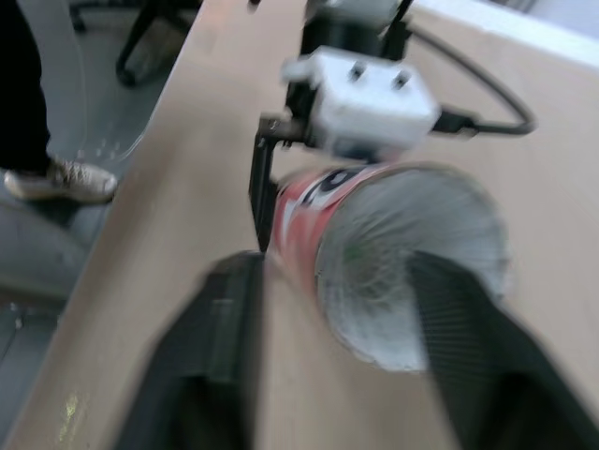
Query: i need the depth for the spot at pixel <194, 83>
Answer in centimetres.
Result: 33.4cm
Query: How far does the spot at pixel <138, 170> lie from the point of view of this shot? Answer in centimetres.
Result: 27.0cm
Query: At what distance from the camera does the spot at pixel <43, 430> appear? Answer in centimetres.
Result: 18.1cm
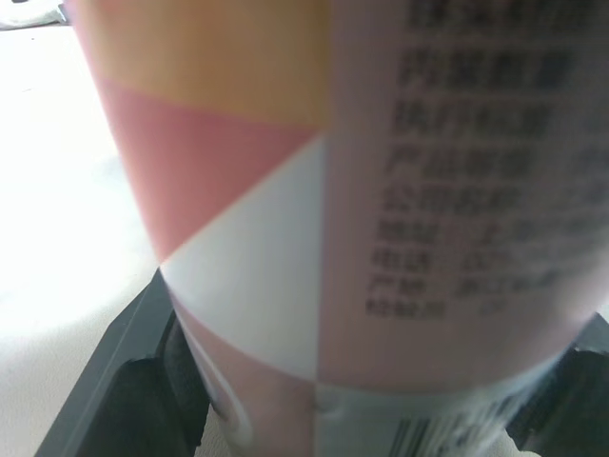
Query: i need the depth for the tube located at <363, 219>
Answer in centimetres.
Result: 4.4cm
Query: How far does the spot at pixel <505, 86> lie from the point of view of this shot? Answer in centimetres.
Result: 3.7cm
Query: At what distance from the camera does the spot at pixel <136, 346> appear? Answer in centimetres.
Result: 6.0cm
